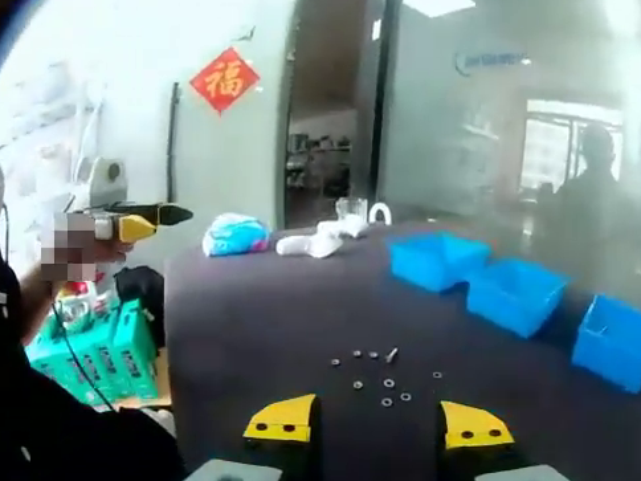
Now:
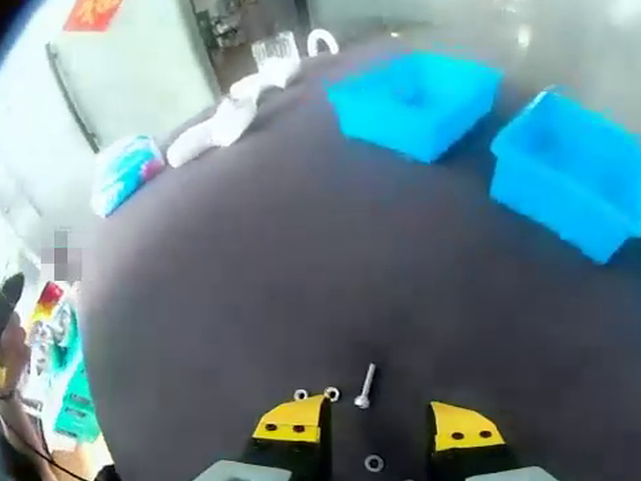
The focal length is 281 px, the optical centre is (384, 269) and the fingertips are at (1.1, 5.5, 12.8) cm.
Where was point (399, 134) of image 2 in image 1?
[424, 274]
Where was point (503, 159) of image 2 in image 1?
[473, 284]
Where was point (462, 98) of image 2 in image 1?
[464, 260]
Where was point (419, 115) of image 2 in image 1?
[436, 263]
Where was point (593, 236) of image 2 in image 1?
[522, 322]
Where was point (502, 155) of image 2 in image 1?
[472, 282]
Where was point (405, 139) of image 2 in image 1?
[426, 278]
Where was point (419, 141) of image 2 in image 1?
[434, 279]
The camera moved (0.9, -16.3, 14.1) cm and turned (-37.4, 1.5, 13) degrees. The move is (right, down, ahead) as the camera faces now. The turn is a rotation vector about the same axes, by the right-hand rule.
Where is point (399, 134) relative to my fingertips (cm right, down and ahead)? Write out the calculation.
In image 1: (424, 274)
Lens distortion: too large to triangulate
Estimated depth ≈ 22.4 cm
Right of the camera ≈ 1.3 cm
Down from the camera ≈ -11.7 cm
From the fingertips = (right, down, depth) − fingertips = (1.3, -11.7, 22.4) − (1.1, 5.5, 12.8) = (0.2, -17.2, 9.6) cm
Between the fingers? no
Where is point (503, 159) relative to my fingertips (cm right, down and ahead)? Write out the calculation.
In image 1: (473, 284)
Lens distortion: too large to triangulate
Estimated depth ≈ 17.1 cm
Right of the camera ≈ 8.2 cm
Down from the camera ≈ -7.6 cm
From the fingertips = (right, down, depth) − fingertips = (8.2, -7.6, 17.1) − (1.1, 5.5, 12.8) = (7.1, -13.1, 4.3) cm
Between the fingers? no
